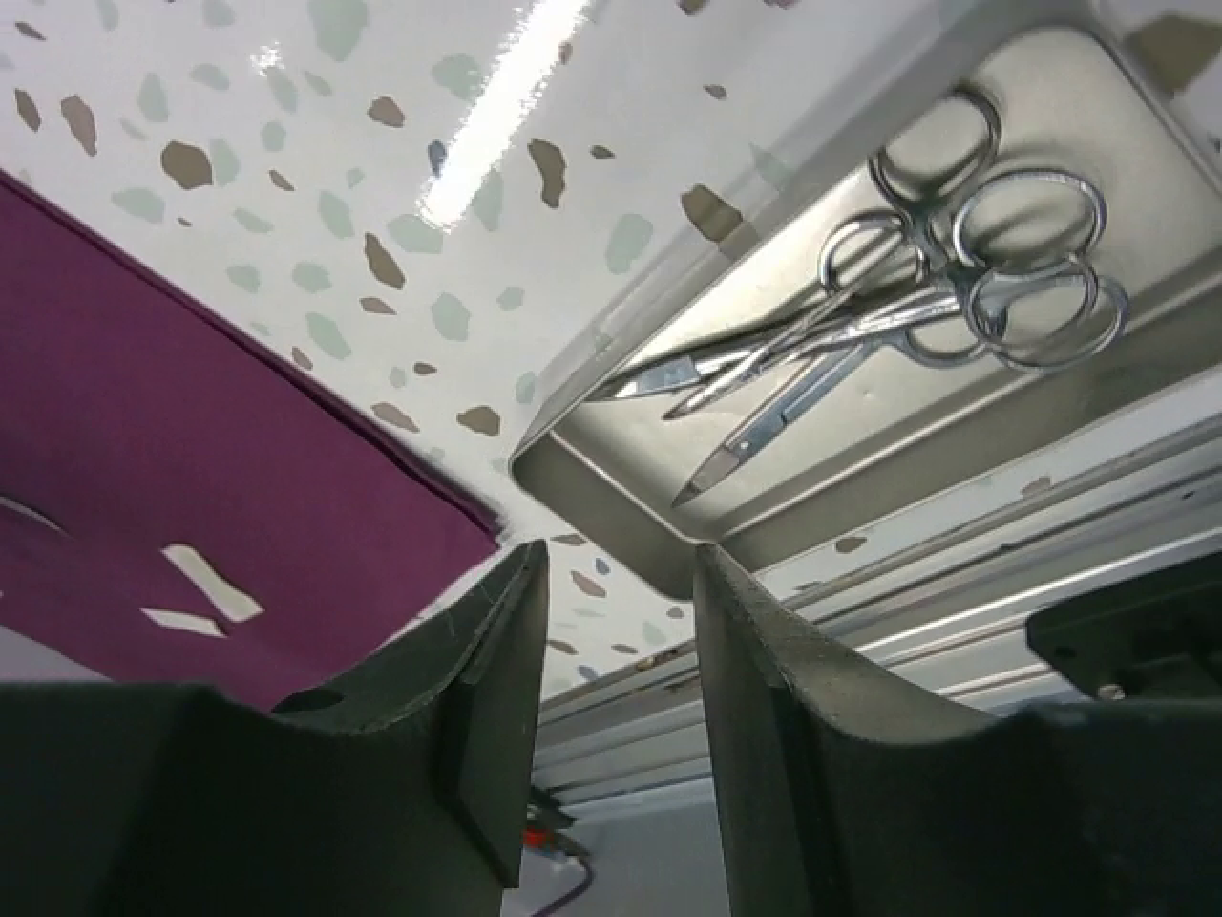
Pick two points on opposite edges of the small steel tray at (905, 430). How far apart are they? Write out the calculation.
Physical size ~ 20.1 cm
Opposite edges: (606, 549), (1178, 125)
Size in pixels = sqrt((1178 - 606)**2 + (549 - 125)**2) = 712 px
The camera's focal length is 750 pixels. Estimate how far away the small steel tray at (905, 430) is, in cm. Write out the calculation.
Distance from the camera = focal length * physical size / size in pixels = 750 * 20.1 / 712 = 21.2 cm
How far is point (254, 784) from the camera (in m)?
0.04
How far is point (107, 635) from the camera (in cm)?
62.4
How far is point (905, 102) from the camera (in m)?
0.17
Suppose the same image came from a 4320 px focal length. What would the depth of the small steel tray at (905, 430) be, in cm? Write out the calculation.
Distance from the camera = focal length * physical size / size in pixels = 4320 * 20.1 / 712 = 122.0 cm
